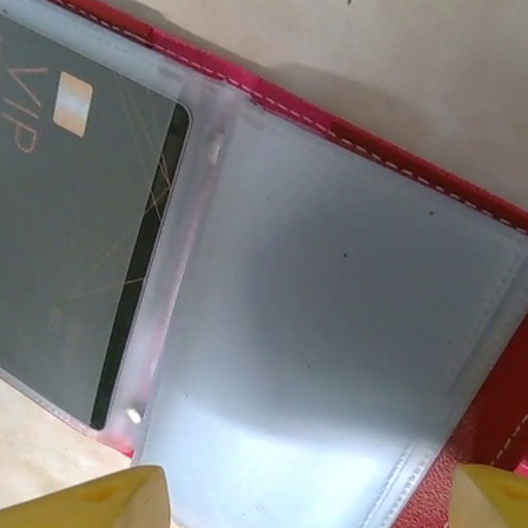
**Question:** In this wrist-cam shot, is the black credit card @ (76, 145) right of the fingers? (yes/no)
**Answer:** no

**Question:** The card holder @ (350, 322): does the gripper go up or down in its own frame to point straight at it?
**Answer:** up

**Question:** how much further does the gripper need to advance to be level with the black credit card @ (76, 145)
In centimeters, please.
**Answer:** 4.8 cm

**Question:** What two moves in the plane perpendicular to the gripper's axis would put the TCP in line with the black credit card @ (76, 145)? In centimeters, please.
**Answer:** 4.9 cm to the left, 4.9 cm up

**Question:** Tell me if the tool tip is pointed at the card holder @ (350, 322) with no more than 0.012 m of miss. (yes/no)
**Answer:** no

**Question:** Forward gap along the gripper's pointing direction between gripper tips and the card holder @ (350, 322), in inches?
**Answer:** 0.7 in

